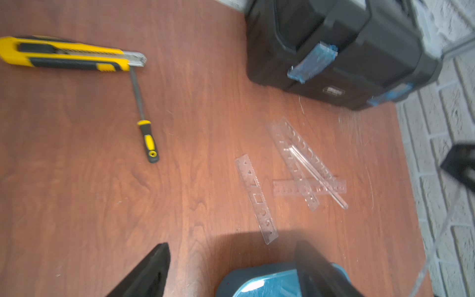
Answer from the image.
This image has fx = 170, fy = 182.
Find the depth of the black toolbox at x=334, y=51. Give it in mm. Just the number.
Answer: 277
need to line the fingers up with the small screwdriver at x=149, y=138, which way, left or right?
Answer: left
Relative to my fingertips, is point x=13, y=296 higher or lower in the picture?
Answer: lower
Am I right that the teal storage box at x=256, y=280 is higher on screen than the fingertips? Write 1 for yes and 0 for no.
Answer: 0
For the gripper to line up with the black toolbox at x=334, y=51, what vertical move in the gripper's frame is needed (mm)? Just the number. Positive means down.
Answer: -101
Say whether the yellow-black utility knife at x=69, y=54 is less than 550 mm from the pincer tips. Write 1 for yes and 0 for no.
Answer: 1
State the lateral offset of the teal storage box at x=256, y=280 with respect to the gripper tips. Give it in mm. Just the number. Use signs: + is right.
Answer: 32
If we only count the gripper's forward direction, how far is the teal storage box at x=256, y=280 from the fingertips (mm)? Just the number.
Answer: 69
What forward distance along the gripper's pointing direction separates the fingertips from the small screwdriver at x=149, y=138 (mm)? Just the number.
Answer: 164
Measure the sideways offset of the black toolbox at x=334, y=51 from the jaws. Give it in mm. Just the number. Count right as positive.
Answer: 167
